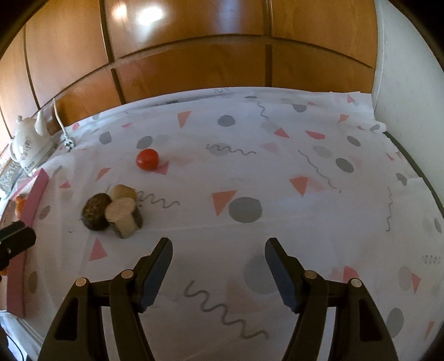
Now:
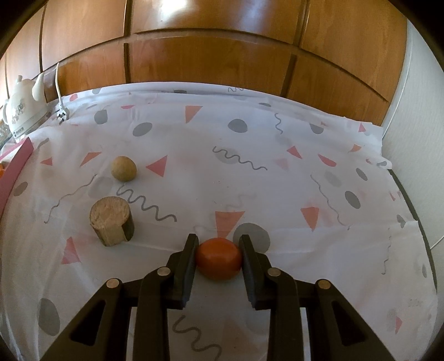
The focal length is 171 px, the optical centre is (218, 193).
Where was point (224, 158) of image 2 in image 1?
[217, 152]
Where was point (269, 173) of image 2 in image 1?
[258, 156]
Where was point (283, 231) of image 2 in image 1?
[274, 201]
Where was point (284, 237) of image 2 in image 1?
[276, 206]
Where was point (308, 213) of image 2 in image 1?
[297, 183]
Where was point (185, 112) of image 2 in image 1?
[178, 119]
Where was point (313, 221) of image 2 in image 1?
[302, 189]
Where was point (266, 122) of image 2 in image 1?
[251, 112]
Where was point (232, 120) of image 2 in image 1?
[221, 117]
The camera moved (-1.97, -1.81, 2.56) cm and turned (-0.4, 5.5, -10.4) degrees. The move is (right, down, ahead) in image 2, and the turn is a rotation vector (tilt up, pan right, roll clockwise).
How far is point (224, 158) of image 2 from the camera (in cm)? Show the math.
Same point in image 1: (217, 152)
Lens distortion: small
With the camera's turn undone = (217, 152) rotated by (0.4, -5.5, 10.4) degrees = (208, 150)
Shift in x = 208 - 224 = -16 px
Pixels from centre = 208 - 218 = -10 px
Depth = (focal length × move right - pixels from centre × move ahead) / shift = (171 × (-1.97) - (-10) × 2.56) / (-16) = (-336.87 - (-25.6)) / (-16) = -311.27 / (-16) = 19.5 cm
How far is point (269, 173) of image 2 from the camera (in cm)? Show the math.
Same point in image 1: (258, 156)
Lens distortion: small
With the camera's turn undone = (258, 156) rotated by (0.4, -5.5, 10.4) degrees = (247, 162)
Shift in x = 247 - 269 = -22 px
Pixels from centre = 247 - 218 = 29 px
Depth = (focal length × move right - pixels from centre × move ahead) / shift = (171 × (-1.97) - 29 × 2.56) / (-22) = (-336.87 - 74.24) / (-22) = -411.11 / (-22) = 18.7 cm
